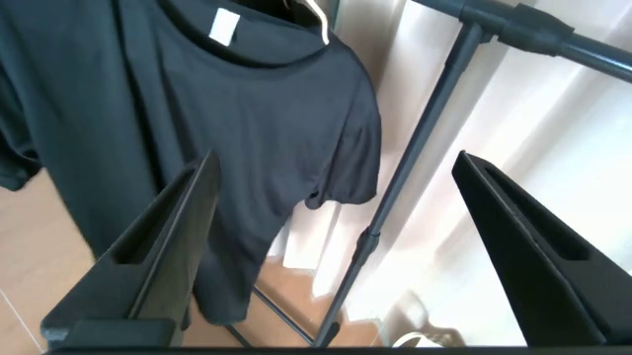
What is the distance between the camera and the spot at pixel (x=523, y=143)?
A) 235 mm
B) 365 mm
C) 567 mm
D) 880 mm
Answer: C)
If I'm looking through this camera, how far away is the spot at pixel (x=577, y=209)?
A) 871 mm
B) 600 mm
Answer: B)
How far is the spot at pixel (x=478, y=135) from where the picture was taken?
A) 598 mm
B) 913 mm
Answer: A)
How far off is the spot at pixel (x=311, y=321) from whoever took this picture?
A) 1197 mm
B) 780 mm
C) 1836 mm
Answer: A)
